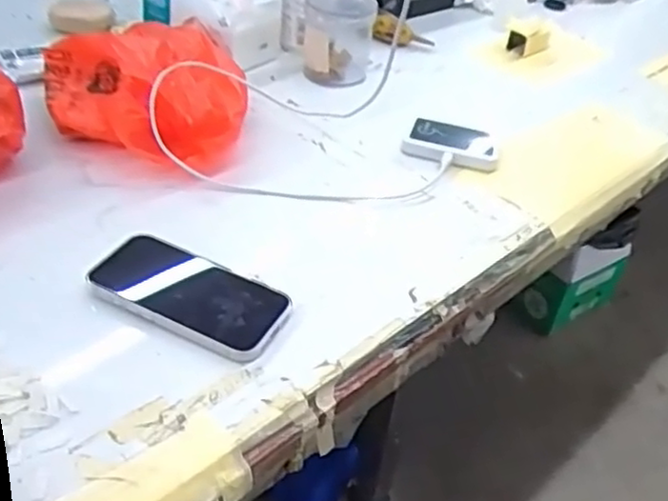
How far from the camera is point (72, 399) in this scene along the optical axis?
1.499 feet

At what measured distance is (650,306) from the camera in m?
2.093

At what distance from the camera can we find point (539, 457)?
53.03 inches

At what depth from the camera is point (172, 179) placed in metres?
0.656

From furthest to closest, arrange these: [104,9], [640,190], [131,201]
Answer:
[104,9] → [640,190] → [131,201]

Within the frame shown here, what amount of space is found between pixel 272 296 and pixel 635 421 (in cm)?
116.8

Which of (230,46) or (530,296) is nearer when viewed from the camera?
(230,46)

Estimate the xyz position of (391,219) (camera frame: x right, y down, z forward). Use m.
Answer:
(0.055, -0.030, 0.672)

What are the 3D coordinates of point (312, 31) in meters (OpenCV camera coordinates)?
(-0.027, -0.270, 0.865)

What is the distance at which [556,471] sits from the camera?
132.9cm

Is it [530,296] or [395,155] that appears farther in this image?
[530,296]

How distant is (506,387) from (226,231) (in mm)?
977

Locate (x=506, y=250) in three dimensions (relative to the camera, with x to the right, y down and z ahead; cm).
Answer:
(15.9, 0.0, 64.5)

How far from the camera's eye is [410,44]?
94.6 cm

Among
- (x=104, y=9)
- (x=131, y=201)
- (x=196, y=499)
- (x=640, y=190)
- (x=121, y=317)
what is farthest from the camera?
(x=104, y=9)

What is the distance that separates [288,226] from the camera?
0.670 meters

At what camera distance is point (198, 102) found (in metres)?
0.655

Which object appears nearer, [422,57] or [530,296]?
[422,57]

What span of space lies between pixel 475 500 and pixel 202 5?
37.29 inches

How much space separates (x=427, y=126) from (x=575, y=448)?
893 mm

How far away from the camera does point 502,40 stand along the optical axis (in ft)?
3.264

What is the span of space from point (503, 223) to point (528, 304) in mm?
1019
